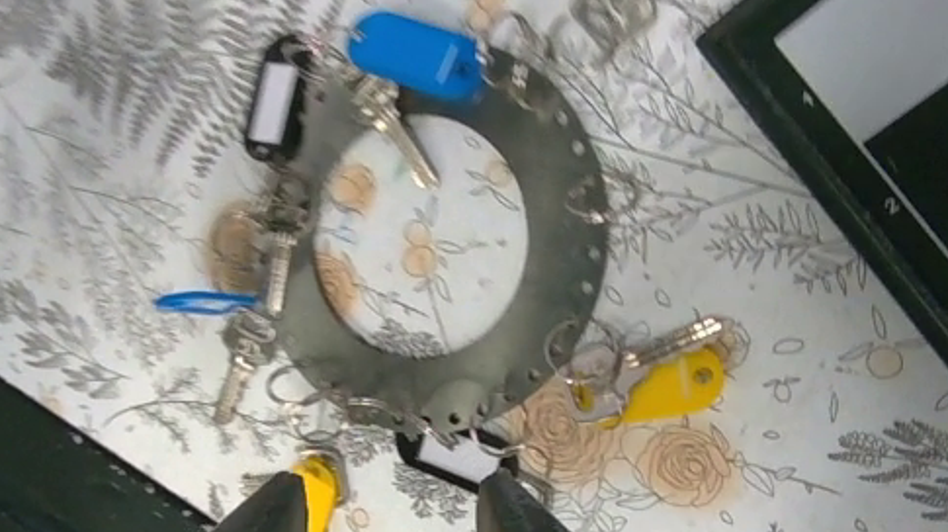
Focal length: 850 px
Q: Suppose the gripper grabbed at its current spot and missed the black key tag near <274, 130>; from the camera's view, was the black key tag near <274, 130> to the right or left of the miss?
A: left
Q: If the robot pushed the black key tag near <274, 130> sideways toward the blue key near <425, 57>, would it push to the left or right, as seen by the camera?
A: right
